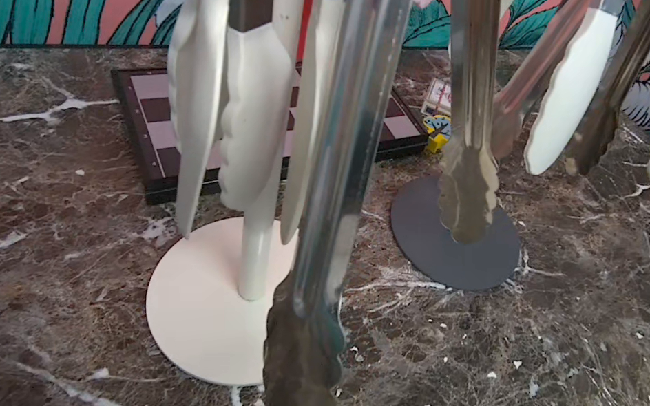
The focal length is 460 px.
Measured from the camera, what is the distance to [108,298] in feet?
1.223

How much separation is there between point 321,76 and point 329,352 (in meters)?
0.089

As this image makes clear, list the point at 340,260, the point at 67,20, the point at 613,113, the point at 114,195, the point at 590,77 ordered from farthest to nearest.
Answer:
the point at 67,20, the point at 114,195, the point at 613,113, the point at 590,77, the point at 340,260

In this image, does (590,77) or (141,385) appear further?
(141,385)

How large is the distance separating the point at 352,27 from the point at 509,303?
1.163 ft

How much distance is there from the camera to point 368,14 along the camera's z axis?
0.415 ft

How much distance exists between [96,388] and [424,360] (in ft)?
0.725

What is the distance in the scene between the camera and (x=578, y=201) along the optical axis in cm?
52.4

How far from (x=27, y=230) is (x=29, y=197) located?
32 mm

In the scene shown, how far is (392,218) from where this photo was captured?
0.459 meters

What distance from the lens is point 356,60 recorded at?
0.430ft

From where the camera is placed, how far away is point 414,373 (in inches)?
14.08

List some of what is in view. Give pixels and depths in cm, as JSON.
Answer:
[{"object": "marble table", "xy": [606, 373], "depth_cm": 37.3}]

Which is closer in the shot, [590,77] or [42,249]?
[590,77]

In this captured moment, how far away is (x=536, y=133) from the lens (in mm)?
243

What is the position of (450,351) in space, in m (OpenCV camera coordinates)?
(0.105, 0.116, 0.372)

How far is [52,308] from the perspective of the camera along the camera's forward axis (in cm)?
36.3

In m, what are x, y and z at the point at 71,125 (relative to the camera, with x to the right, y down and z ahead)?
(-0.215, -0.065, 0.477)
